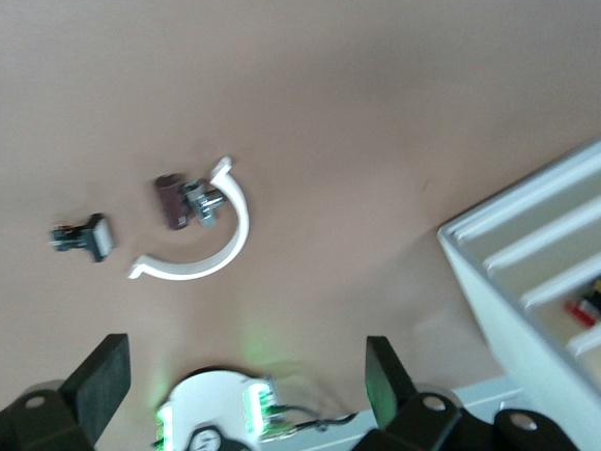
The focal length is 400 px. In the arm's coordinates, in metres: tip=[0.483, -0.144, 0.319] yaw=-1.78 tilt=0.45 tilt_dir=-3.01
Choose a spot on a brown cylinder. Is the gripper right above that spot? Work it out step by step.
Brown cylinder: at (169, 184)
Where the gripper would land: (214, 120)
Error right in the picture ≈ -0.058 m
Error up in the picture ≈ -0.065 m
Picture right, in the arm's axes = (cos(yaw), sin(yaw)) = (cos(-1.78), sin(-1.78)) = (-0.208, -0.978)
Picture up, in the arm's axes = (-sin(yaw), cos(yaw)) = (0.978, -0.208)
Move = error right · picture right + error up · picture up = -0.058 · (-0.208, -0.978) + (-0.065) · (0.978, -0.208) = (-0.052, 0.070) m
Goal = tip + move = (0.483, -0.144) + (-0.052, 0.070) = (0.431, -0.074) m
Length of the move = √((-0.052)² + 0.070²) = 0.087 m
Lined up (within 0.02 m)? 0.087 ≥ 0.02, so no
